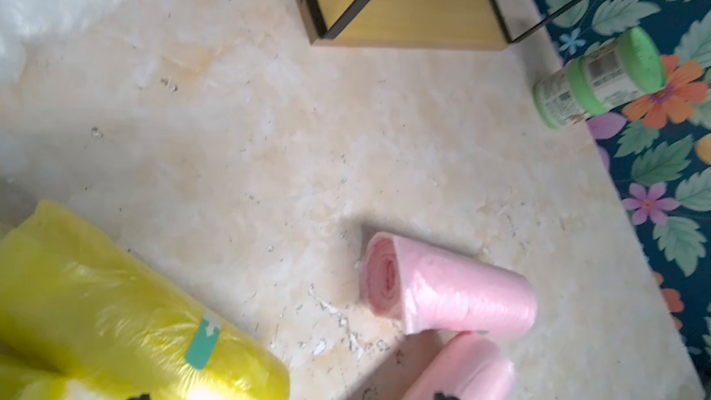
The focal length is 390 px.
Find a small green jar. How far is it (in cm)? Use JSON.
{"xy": [607, 78], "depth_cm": 41.7}
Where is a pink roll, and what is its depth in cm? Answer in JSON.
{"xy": [427, 287], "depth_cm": 24.3}
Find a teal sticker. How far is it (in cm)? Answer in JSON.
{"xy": [204, 342], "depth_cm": 16.9}
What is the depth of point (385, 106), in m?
0.341
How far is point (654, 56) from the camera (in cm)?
42.8
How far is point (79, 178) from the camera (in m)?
0.205
